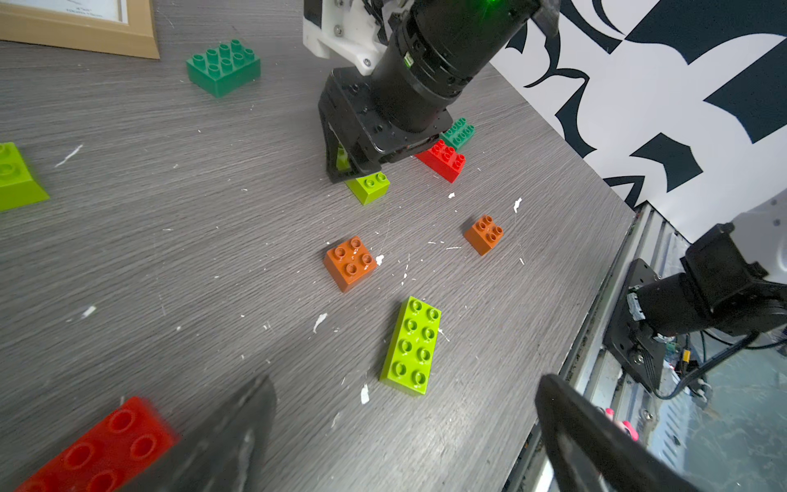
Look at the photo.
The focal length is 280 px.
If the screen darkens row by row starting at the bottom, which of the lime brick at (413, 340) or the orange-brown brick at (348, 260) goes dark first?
The lime brick
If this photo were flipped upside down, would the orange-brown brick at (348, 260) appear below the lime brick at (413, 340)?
Yes
